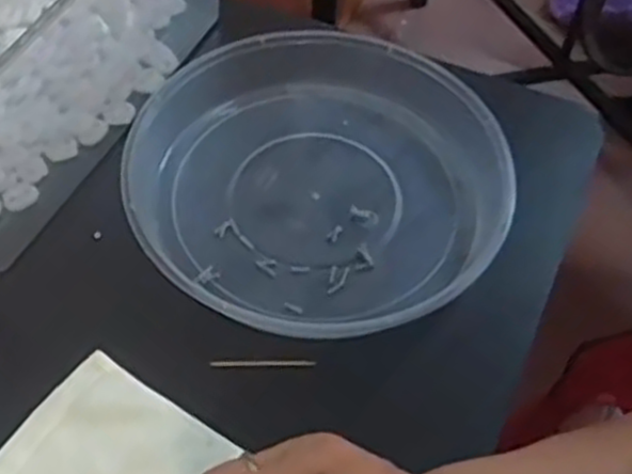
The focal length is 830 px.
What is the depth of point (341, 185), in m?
0.50
